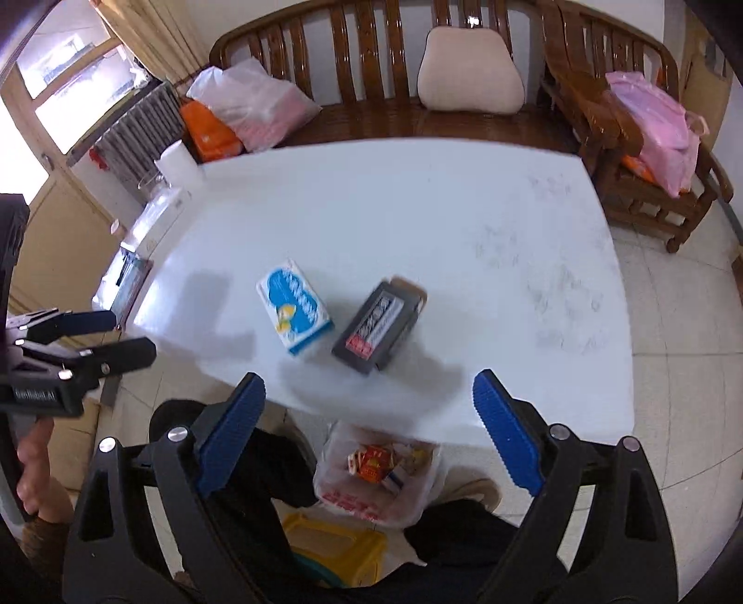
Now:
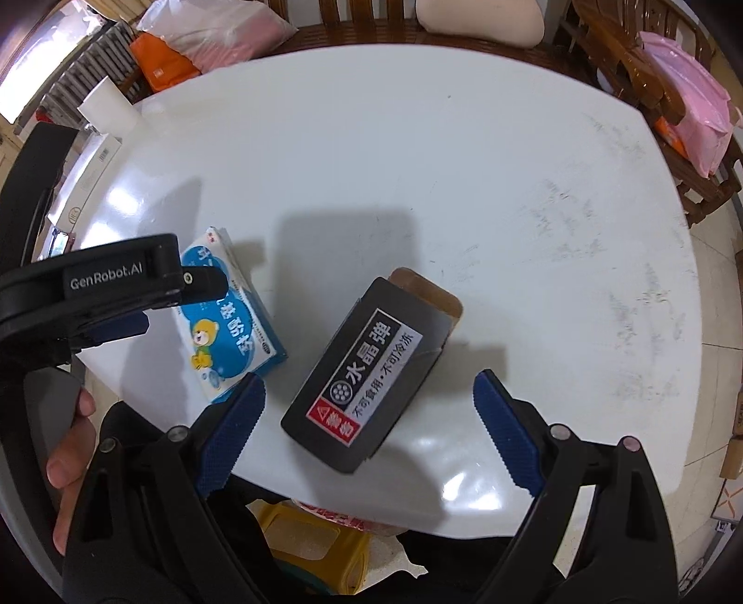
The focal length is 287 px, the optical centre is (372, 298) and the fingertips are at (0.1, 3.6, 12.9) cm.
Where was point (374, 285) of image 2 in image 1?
[382, 284]
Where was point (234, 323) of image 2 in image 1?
[306, 306]
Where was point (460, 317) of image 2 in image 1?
[426, 299]
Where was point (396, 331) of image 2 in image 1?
[392, 301]
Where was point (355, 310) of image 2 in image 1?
[372, 292]
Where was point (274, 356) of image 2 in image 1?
[328, 322]
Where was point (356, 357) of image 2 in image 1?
[372, 314]
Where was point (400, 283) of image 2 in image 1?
[395, 282]
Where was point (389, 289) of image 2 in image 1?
[389, 284]
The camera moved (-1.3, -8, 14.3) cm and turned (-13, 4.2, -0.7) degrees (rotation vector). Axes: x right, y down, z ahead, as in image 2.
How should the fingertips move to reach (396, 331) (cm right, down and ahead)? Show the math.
In image 1: (392, 301)
Lens distortion: small
Corrected for the turn = (392, 301) rotated by (13, -4.2, 0.7) degrees = (371, 235)
Disparity in y = 235 - 331 = -96 px
Pixels from centre = 235 - 298 = -63 px
Depth = (focal length × move down - pixels from centre × move ahead) / disparity = (287 × (-8) - (-63) × 14.3) / (-96) = (-2296 - (-900.9)) / (-96) = -1395.1 / (-96) = 14.5 cm
Right of the camera = (x - centre x) × depth / focal length = (396 - 372) × 14.5 / 287 = 1.2 cm
Down from the camera = (y - centre y) × depth / focal length = (331 - 298) × 14.5 / 287 = 1.7 cm
From the fingertips = (right, down, depth) - fingertips = (1.2, 1.7, 14.5) - (0.1, 3.6, 12.9) = (1.1, -1.9, 1.6) cm
Would the fingertips close on that exact spot? no
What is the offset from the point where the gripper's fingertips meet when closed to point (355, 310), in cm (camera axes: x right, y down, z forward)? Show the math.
In image 1: (372, 292)
Lens distortion: small
Corrected for the turn = (372, 292) rotated by (13, -4.2, 0.7) degrees = (351, 225)
Disparity in y = 225 - 310 = -85 px
Pixels from centre = 225 - 298 = -73 px
Depth = (focal length × move down - pixels from centre × move ahead) / disparity = (287 × (-8) - (-73) × 14.3) / (-85) = (-2296 - (-1043.9)) / (-85) = -1252.1 / (-85) = 14.7 cm
Right of the camera = (x - centre x) × depth / focal length = (355 - 372) × 14.7 / 287 = -0.9 cm
Down from the camera = (y - centre y) × depth / focal length = (310 - 298) × 14.7 / 287 = 0.6 cm
From the fingertips = (right, down, depth) - fingertips = (-0.9, 0.6, 14.7) - (0.1, 3.6, 12.9) = (-1.0, -3.0, 1.8) cm
Would the fingertips close on that exact spot? no
